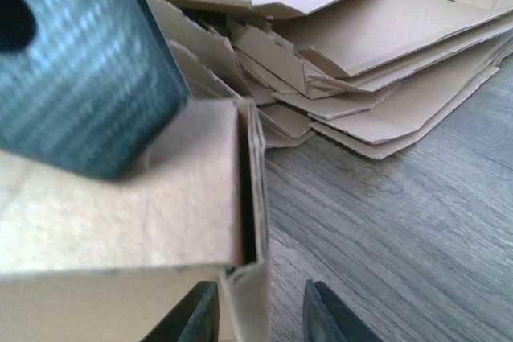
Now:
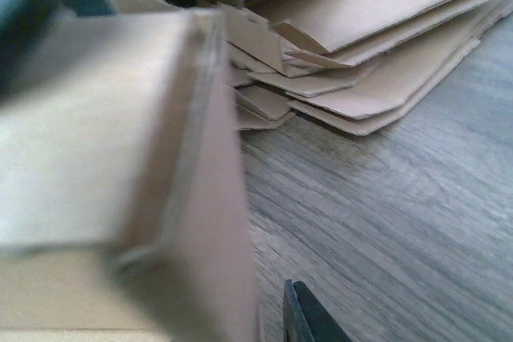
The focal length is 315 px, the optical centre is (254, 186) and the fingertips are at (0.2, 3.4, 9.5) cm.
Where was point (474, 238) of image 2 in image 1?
[481, 263]
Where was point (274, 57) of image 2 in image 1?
[298, 79]
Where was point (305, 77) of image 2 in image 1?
[326, 99]
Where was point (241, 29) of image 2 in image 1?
[268, 51]
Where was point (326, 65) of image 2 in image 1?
[346, 89]
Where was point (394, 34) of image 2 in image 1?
[414, 60]
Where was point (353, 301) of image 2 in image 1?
[362, 315]
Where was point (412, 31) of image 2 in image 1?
[432, 58]
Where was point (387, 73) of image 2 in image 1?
[406, 97]
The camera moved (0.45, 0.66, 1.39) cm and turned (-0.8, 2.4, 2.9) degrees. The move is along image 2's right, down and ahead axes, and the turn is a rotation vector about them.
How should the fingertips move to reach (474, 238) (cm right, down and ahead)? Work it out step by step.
Same point in image 1: (481, 263)
Lens distortion: small
Corrected for the turn = (481, 263) rotated by (0.8, -2.4, -2.9) degrees = (464, 245)
Shift in x = 464 − 474 = -10 px
Pixels from centre = 464 − 254 = 210 px
Depth = (focal length × move right − pixels from centre × move ahead) / shift = (315 × 0.45 − 210 × 1.39) / (-10) = (141.75 − 291.9) / (-10) = -150.15 / (-10) = 15.0 cm
Right of the camera = (x − centre x) × depth / focal length = (474 − 254) × 15.0 / 315 = 10.5 cm
Down from the camera = (y − centre y) × depth / focal length = (238 − 186) × 15.0 / 315 = 2.5 cm
From the fingertips = (right, down, depth) − fingertips = (10.5, 2.5, 15.0) − (0.2, 3.4, 9.5) = (10.3, -0.9, 5.5) cm
If I closed now, would that point be between the fingertips? no
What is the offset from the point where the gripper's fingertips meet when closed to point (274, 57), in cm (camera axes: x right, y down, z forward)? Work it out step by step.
Same point in image 1: (298, 79)
Lens distortion: small
Corrected for the turn = (298, 79) rotated by (0.8, -2.4, -2.9) degrees = (279, 73)
Shift in y = 73 − 57 = 16 px
Pixels from centre = 73 − 186 = -113 px
Depth = (focal length × move down − pixels from centre × move ahead) / shift = (315 × 0.66 − (-113) × 1.39) / 16 = (207.9 − (-157.07)) / 16 = 364.97 / 16 = 22.8 cm
Right of the camera = (x − centre x) × depth / focal length = (274 − 254) × 22.8 / 315 = 1.4 cm
Down from the camera = (y − centre y) × depth / focal length = (57 − 186) × 22.8 / 315 = -9.3 cm
From the fingertips = (right, down, depth) − fingertips = (1.4, -9.3, 22.8) − (0.2, 3.4, 9.5) = (1.2, -12.7, 13.3) cm
If I closed now, would that point be between the fingertips? no
